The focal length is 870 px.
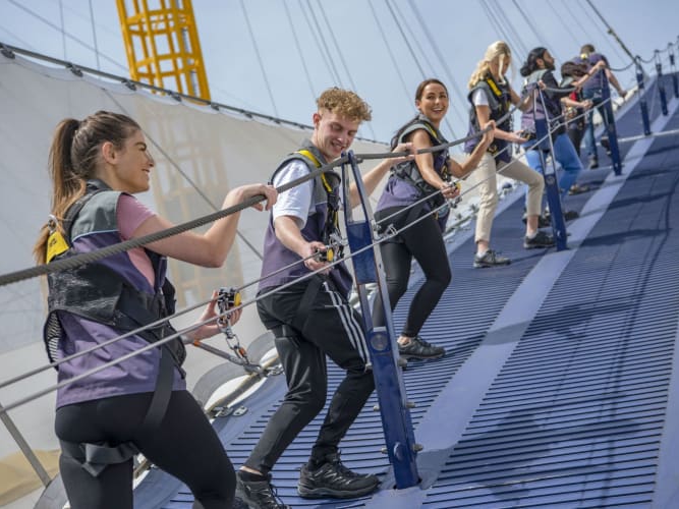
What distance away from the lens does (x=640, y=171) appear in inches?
370

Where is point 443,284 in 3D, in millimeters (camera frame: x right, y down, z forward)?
(530, 153, 4427)

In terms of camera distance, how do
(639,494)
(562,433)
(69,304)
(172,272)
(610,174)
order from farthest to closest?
(610,174) > (172,272) > (562,433) > (639,494) > (69,304)

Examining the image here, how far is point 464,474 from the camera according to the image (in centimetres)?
311

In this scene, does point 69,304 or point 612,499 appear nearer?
point 69,304

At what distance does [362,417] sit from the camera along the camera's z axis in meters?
3.97

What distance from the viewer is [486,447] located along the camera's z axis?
3.33m

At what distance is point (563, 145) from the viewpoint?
733 cm

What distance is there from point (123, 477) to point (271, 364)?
3081mm

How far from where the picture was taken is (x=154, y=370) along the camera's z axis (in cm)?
196

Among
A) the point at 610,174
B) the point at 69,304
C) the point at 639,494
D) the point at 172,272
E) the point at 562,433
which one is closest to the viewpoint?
the point at 69,304

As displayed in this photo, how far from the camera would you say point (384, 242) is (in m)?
4.52

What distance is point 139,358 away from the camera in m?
1.96

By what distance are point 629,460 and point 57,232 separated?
6.59ft

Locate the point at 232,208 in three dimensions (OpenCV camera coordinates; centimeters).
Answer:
(-26, -11, 207)

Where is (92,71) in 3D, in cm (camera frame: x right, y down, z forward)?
(-180, -133, 629)

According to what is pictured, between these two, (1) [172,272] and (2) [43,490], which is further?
(1) [172,272]

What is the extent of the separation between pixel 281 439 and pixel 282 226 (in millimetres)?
721

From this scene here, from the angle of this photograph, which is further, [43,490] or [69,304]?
[43,490]

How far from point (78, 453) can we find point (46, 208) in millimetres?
3477

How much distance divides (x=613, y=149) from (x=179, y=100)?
189 inches

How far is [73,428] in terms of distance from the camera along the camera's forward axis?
6.22ft

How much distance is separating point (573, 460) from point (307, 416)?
943 mm
